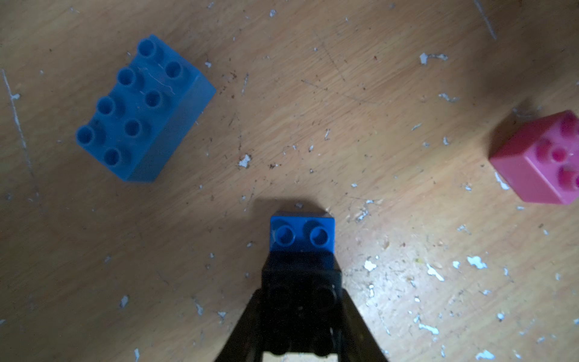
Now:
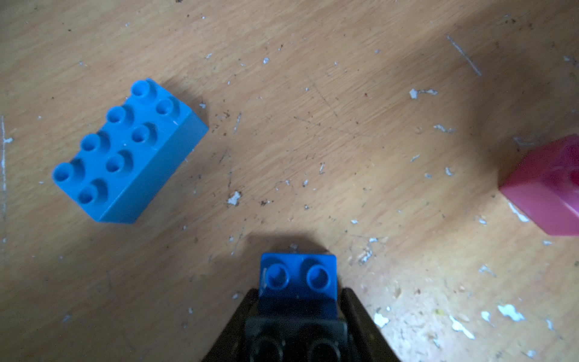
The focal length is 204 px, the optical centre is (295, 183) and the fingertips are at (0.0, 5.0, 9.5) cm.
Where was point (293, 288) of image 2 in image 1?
[299, 245]
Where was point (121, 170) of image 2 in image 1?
[140, 134]
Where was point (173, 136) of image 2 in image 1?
[184, 100]
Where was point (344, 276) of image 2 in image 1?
[342, 231]
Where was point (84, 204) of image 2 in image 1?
[111, 165]
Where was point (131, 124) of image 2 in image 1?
[142, 87]
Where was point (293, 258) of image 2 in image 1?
[298, 220]
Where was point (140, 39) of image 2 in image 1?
out of view
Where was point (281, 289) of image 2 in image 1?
[288, 245]
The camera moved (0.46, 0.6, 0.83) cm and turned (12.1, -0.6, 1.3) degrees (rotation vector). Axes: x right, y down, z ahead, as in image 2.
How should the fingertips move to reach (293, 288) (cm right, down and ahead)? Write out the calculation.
In image 1: (299, 245)
Lens distortion: small
With the camera's turn undone = (299, 245) rotated by (-12.1, 0.6, -1.3) degrees = (304, 296)
Parallax in x = 304 - 293 = 11 px
Pixels from centre = 304 - 295 = 9 px
Depth = (focal length · move right - pixels from centre · move ahead) / parallax = (204 · 0.46 - 9 · 0.83) / 11 = (93.84 - 7.47) / 11 = 86.37 / 11 = 7.9 cm
Right of the camera ≈ -0.1 cm
Down from the camera ≈ 3.8 cm
From the fingertips = (right, down, depth) - fingertips = (-0.1, 3.8, 7.9) - (0.0, 5.0, 9.5) = (-0.1, -1.2, -1.6) cm
Between the fingers? no
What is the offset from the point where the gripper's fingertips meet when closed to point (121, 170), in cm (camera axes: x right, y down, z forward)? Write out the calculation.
In image 1: (140, 134)
Lens distortion: small
With the camera's turn undone = (140, 134) rotated by (-12.1, 0.6, -1.3) degrees = (147, 182)
Parallax in x = 147 - 121 = 26 px
Pixels from centre = 147 - 295 = -148 px
Depth = (focal length · move right - pixels from centre · move ahead) / parallax = (204 · 0.46 - (-148) · 0.83) / 26 = (93.84 - (-122.84)) / 26 = 216.68 / 26 = 8.3 cm
Right of the camera = (x - centre x) · depth / focal length = (121 - 295) · 8.3 / 204 = -7.1 cm
Down from the camera = (y - centre y) · depth / focal length = (170 - 183) · 8.3 / 204 = -0.5 cm
From the fingertips = (right, down, depth) - fingertips = (-7.1, -0.5, 8.3) - (0.0, 5.0, 9.5) = (-7.1, -5.5, -1.2) cm
Between the fingers? no
